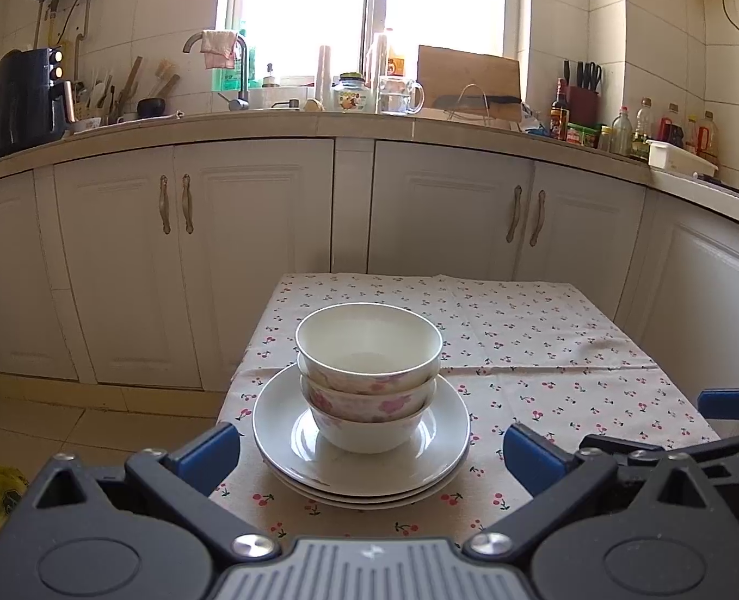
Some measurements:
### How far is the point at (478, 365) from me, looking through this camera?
about 47.6 centimetres

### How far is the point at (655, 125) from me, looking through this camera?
about 102.1 centimetres

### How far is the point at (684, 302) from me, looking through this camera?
about 78.0 centimetres

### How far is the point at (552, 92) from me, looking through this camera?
about 122.2 centimetres

